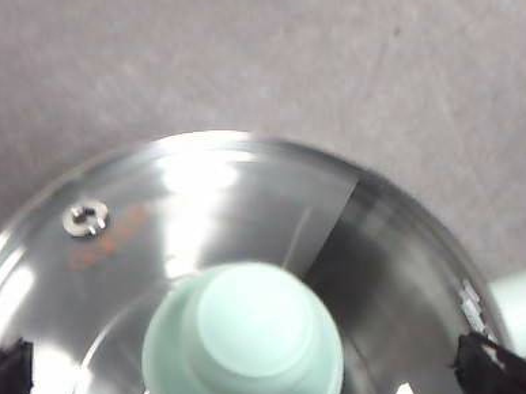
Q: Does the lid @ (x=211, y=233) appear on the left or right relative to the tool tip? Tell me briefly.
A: Relative to my fingers, the lid @ (x=211, y=233) is on my left.
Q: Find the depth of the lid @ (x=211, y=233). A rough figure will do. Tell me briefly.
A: The lid @ (x=211, y=233) is at a depth of 203 mm.
